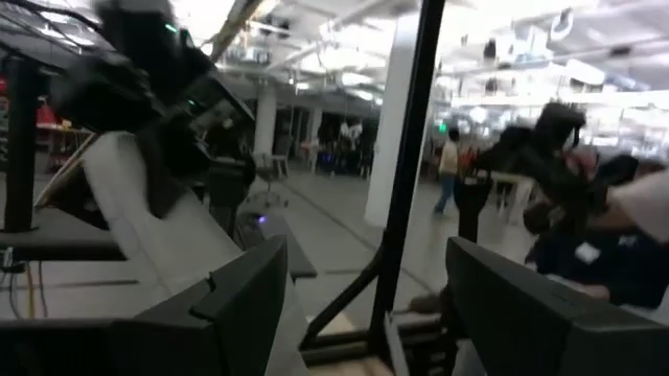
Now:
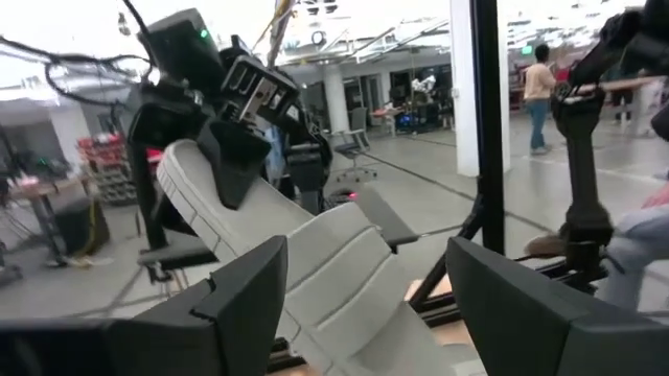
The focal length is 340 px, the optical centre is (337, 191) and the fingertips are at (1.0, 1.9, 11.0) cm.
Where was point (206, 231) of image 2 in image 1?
[128, 236]
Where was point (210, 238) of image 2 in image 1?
[130, 245]
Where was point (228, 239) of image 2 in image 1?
[149, 250]
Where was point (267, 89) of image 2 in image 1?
[226, 110]
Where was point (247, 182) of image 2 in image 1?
[178, 193]
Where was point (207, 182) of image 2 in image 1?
[139, 184]
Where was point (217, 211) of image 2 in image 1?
[145, 217]
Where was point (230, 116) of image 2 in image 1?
[180, 121]
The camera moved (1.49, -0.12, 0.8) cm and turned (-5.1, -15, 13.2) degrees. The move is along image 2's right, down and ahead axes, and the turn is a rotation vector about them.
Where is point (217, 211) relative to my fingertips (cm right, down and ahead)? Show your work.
In image 1: (145, 217)
Lens distortion: too large to triangulate
Depth by eye ≈ 23.9 cm
Right of the camera = (x - centre x) · depth / focal length = (217 - 337) · 23.9 / 340 = -8.4 cm
Down from the camera = (y - centre y) · depth / focal length = (211 - 191) · 23.9 / 340 = 1.4 cm
From the fingertips = (right, down, depth) - fingertips = (-8.4, 1.4, 23.9) - (1.0, 1.9, 11.0) = (-9.4, -0.5, 12.9) cm
Between the fingers? no
